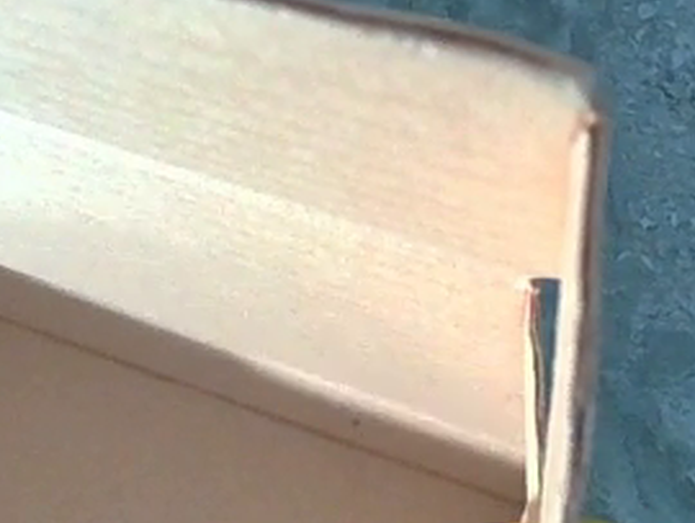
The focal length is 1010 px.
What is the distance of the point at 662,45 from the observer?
211 millimetres

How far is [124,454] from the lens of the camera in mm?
217

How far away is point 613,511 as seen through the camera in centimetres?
20.1

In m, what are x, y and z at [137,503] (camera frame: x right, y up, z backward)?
(-0.041, -0.048, -0.215)

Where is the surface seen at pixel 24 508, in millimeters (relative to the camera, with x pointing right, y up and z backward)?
(-63, -49, -219)

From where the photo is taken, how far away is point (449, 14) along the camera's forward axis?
22.4 centimetres

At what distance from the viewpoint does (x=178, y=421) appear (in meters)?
0.216

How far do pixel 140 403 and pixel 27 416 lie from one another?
0.024m

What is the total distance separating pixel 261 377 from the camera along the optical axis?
0.664 ft

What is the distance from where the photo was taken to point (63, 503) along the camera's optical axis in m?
0.218

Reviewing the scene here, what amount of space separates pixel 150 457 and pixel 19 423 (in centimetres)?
2.9

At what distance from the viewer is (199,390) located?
8.53 inches

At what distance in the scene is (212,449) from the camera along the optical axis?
0.214m

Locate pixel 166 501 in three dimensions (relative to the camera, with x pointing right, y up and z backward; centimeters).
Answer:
(-3.5, -4.7, -21.4)
